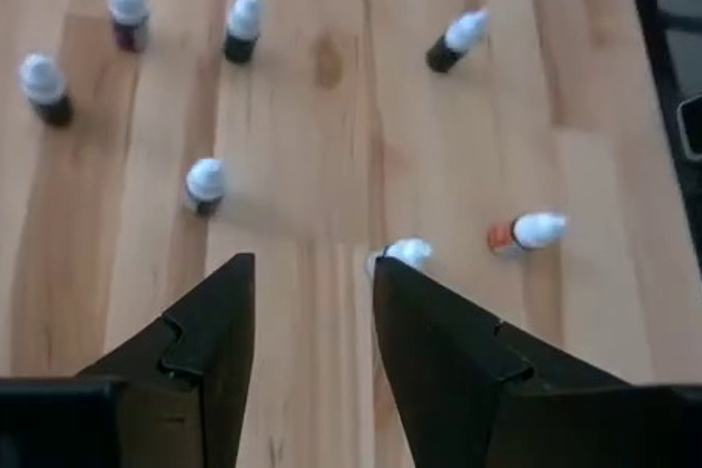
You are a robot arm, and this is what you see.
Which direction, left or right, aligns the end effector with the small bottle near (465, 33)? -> right
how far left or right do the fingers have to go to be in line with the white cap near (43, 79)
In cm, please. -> 11.7 centimeters left
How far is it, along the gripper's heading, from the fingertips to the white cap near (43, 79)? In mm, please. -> about 133 millimeters
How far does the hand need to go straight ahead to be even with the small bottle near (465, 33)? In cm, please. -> about 21.0 centimeters
